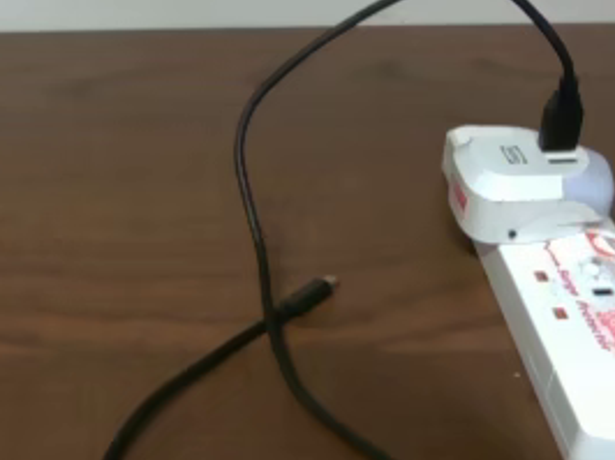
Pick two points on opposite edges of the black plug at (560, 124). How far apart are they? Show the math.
Actual size ≈ 3.2 cm
Opposite edges: (560, 82), (560, 151)
Size in the image = 151 − 82 = 69 px
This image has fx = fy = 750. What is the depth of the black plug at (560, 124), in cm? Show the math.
Distance = focal length × actual size / size in the image = 750 × 3.2 / 69 = 34.8 cm
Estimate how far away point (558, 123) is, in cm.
33.9
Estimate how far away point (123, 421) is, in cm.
29.0
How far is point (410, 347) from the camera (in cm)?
31.9
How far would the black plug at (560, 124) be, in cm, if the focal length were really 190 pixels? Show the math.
Distance = focal length × actual size / size in the image = 190 × 3.2 / 69 = 8.8 cm
